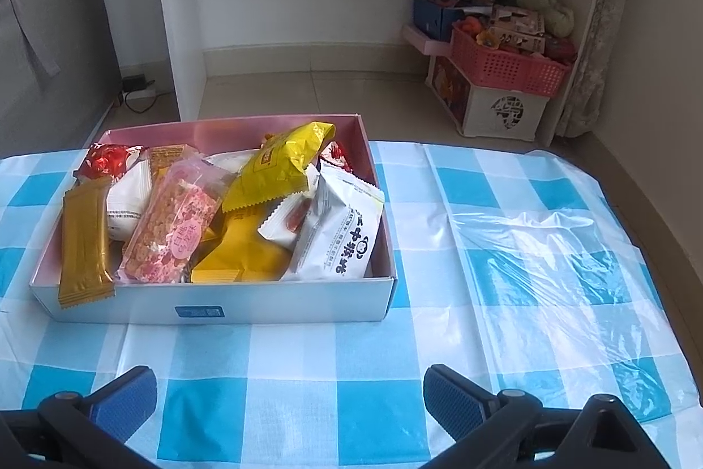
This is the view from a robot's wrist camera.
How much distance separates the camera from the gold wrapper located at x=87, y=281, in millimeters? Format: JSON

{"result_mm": 252}

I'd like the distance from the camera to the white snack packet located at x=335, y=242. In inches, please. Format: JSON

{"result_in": 10.2}

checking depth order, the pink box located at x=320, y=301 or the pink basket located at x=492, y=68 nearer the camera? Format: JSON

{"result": "pink box"}

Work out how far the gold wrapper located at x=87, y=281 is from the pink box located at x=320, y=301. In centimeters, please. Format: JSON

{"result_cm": 15.2}

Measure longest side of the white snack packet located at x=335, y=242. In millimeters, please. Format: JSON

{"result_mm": 69}

